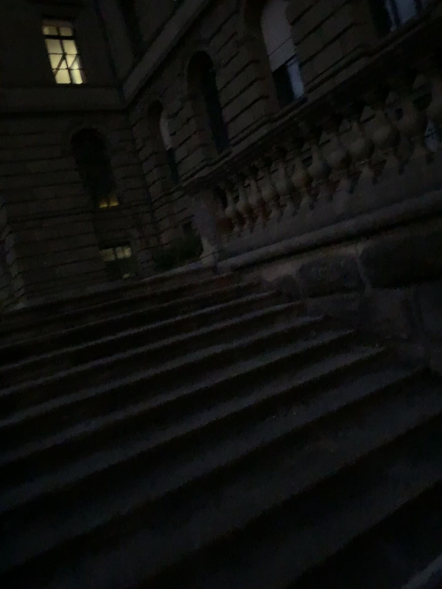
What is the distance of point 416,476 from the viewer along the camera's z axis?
2.62 metres

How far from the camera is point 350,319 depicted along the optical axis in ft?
13.8

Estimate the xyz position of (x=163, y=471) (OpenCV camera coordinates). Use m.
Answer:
(-0.32, 1.04, 2.75)

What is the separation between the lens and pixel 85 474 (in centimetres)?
271

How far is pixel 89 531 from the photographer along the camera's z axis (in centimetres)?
234

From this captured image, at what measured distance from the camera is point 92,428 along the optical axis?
311cm

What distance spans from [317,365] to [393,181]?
155cm

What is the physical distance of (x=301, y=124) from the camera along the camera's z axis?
449cm

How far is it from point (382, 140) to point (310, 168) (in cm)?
87

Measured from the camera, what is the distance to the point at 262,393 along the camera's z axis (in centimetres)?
339

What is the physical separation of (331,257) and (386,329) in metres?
0.80

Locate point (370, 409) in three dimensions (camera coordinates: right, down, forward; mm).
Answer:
(1023, 825, 3311)

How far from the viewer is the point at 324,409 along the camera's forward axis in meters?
3.29

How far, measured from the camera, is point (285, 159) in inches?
196

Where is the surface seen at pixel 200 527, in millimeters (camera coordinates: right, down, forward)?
(-95, 1155, 2359)
